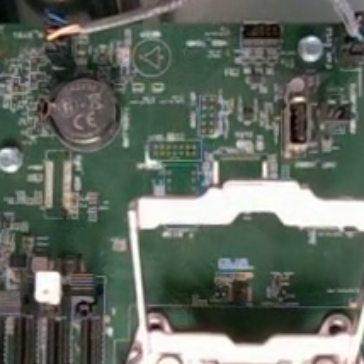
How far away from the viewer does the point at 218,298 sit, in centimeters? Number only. 20.5
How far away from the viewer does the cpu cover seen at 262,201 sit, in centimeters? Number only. 15.4
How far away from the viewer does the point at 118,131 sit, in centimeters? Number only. 21.6
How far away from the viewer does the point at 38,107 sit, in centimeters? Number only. 21.3
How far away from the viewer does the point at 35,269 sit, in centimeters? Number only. 20.7
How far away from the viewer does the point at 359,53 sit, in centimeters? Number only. 20.4
